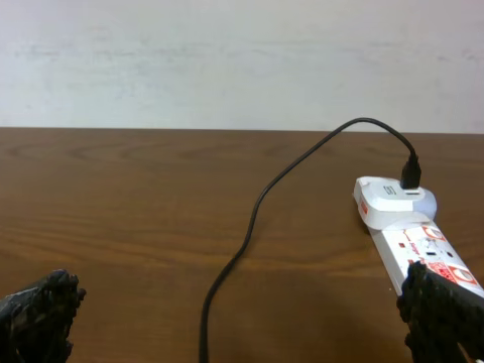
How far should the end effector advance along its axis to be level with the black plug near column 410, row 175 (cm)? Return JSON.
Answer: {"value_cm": 22.8}
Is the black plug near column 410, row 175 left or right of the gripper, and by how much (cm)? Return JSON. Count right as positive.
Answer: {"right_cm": 17.8}
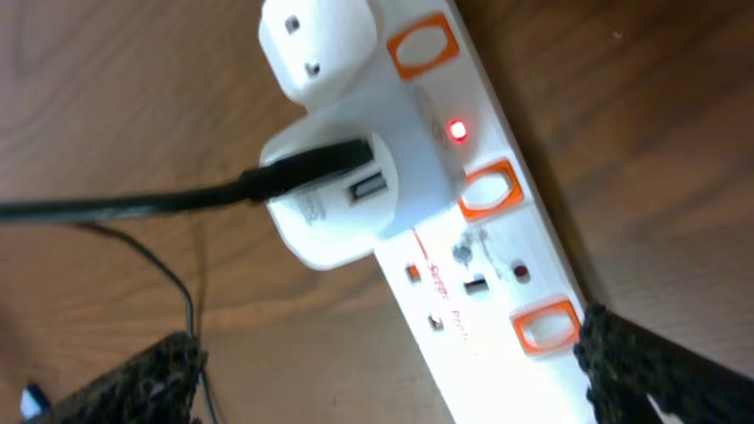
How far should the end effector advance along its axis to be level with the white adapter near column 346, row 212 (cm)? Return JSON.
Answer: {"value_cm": 3.4}
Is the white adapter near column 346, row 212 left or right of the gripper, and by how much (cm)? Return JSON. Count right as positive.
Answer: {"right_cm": -0.8}
